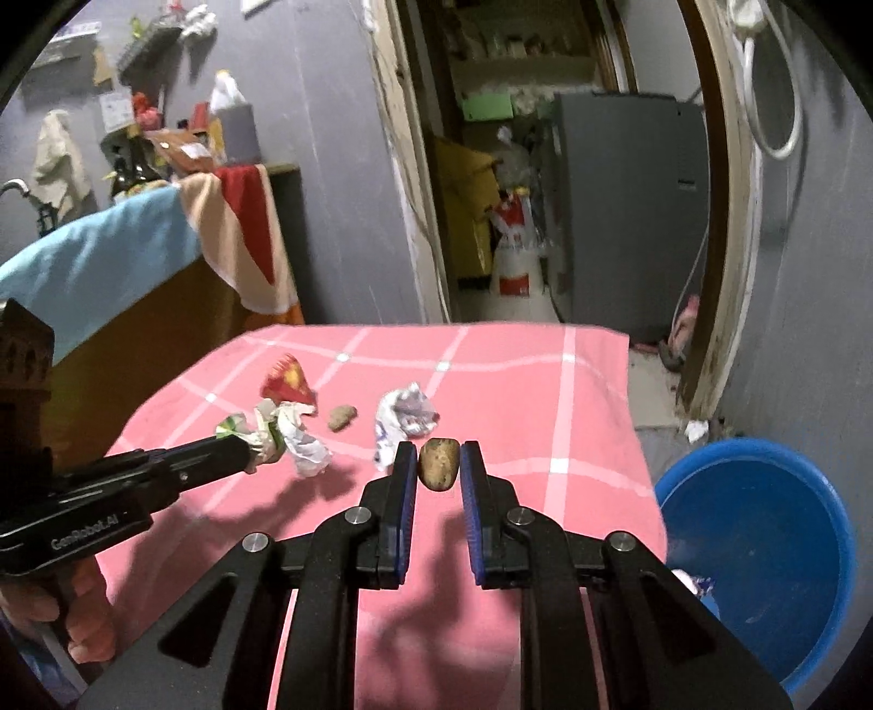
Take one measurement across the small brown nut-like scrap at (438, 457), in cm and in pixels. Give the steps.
Physical span ≈ 1.9 cm
Edges: (437, 491), (440, 438)
Span in the image = √((440 − 437)² + (491 − 438)²) = 53 px
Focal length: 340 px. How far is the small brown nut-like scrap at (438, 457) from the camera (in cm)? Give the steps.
Depth = focal length × physical span ÷ span in the image = 340 × 1.9 ÷ 53 = 12.2 cm
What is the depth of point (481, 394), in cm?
24.3
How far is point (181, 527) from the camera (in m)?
0.160
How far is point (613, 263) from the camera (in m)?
0.883
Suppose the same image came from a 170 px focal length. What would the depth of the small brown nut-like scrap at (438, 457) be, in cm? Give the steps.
Depth = focal length × physical span ÷ span in the image = 170 × 1.9 ÷ 53 = 6.1 cm
